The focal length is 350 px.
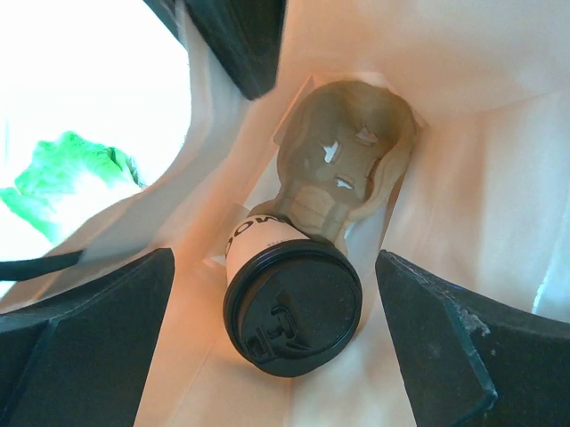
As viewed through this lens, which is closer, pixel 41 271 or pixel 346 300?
pixel 41 271

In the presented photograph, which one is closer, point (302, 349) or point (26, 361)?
point (26, 361)

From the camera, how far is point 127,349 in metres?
0.11

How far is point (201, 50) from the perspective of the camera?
7.9cm

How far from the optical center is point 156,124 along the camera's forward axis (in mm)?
411

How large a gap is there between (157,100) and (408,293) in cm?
38.7

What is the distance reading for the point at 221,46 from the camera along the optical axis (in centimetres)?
8.0

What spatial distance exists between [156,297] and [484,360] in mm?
106

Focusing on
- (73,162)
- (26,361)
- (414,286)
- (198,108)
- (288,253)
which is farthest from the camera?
(73,162)

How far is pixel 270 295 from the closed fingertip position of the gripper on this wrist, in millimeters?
42

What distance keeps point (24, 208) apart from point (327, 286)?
12.69 inches

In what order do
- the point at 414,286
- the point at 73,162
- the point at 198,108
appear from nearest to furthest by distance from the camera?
the point at 198,108 < the point at 414,286 < the point at 73,162

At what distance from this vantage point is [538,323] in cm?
7.4

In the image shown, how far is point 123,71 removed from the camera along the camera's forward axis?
0.43 m

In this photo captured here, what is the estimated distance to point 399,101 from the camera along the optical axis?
22.5 cm

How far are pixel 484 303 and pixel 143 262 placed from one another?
106mm

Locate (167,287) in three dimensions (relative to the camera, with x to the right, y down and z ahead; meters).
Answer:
(-0.045, 0.029, 0.144)

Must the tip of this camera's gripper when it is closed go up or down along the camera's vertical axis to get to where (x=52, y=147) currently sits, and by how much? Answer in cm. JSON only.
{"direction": "up", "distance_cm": 9.5}

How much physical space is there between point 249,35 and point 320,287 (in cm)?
14.0

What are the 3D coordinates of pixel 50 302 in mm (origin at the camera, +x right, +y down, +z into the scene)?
(-58, 22, 87)

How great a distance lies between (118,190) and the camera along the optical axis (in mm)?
360

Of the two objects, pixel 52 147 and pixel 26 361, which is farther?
pixel 52 147

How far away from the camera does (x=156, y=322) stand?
131 mm

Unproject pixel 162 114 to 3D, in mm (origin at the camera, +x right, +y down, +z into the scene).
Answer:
(-135, -120, 408)

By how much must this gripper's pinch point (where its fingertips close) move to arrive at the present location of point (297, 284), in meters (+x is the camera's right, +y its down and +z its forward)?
(0.012, 0.018, 0.037)

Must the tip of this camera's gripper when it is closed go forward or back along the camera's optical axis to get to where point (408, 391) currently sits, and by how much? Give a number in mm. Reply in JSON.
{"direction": "back", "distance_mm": 35}
